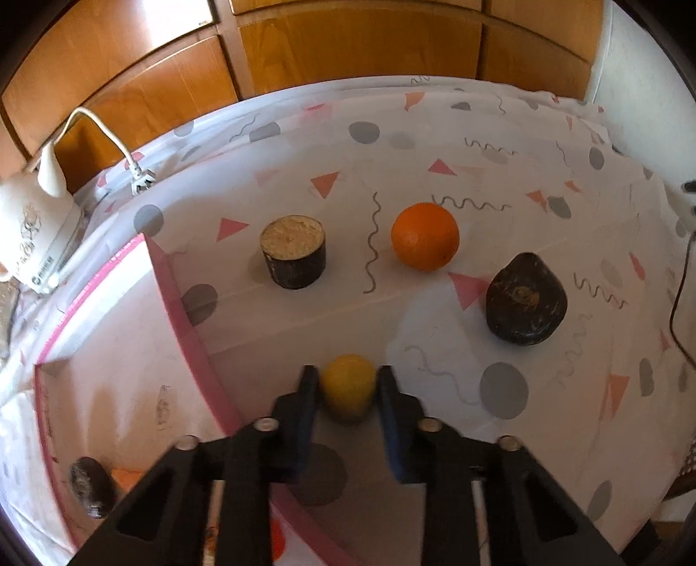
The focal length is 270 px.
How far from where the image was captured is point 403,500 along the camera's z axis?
9.6cm

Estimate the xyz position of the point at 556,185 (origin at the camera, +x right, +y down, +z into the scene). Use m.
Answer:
(0.220, -0.123, 0.195)

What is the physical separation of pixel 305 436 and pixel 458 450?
4.7 centimetres

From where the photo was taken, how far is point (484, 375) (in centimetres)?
12.2

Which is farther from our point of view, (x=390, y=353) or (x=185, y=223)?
(x=185, y=223)

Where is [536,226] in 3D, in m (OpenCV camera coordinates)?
(0.153, -0.062, 0.169)

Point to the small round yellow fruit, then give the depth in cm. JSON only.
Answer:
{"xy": [348, 384], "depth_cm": 10.6}

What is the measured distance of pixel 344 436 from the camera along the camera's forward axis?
0.113 m

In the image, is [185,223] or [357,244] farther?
[185,223]

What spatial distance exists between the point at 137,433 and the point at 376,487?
5.57 inches

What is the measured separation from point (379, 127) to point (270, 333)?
22.6 cm

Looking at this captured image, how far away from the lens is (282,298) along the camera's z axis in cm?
15.1

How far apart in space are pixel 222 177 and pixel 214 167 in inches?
0.54

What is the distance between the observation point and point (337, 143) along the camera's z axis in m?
0.222

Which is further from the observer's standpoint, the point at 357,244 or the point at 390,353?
the point at 357,244

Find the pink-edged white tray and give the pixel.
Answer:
[174,279]

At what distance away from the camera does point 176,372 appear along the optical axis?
0.128 meters

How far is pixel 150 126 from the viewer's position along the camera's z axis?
239 millimetres

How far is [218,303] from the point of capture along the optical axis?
0.498ft
